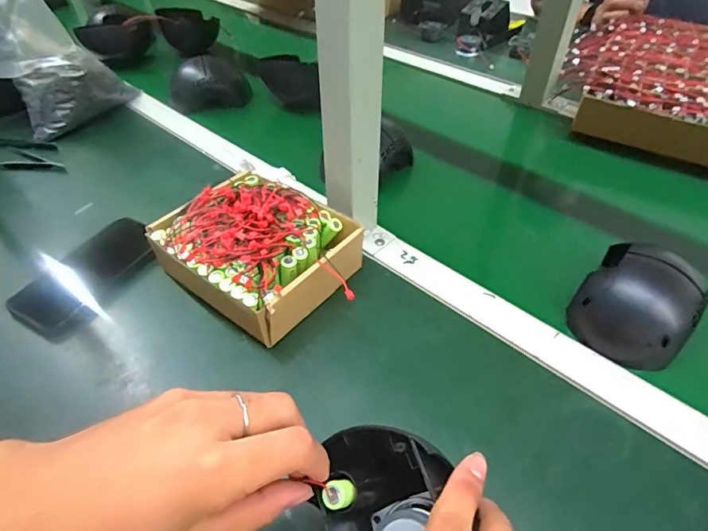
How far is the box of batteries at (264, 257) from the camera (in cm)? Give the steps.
Edges: (191, 199), (327, 298)
Real size ≈ 16.1 cm
Size in the image = √((327 - 191)² + (298 - 199)²) = 168 px
Focal length ≈ 450 px
Depth = focal length · real size / size in the image = 450 · 16.1 / 168 = 43.1 cm
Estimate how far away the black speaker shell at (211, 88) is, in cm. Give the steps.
Edges: (169, 87), (251, 87)
Real size ≈ 13.1 cm
Size in the image = 251 - 169 = 82 px
Depth = focal length · real size / size in the image = 450 · 13.1 / 82 = 71.9 cm
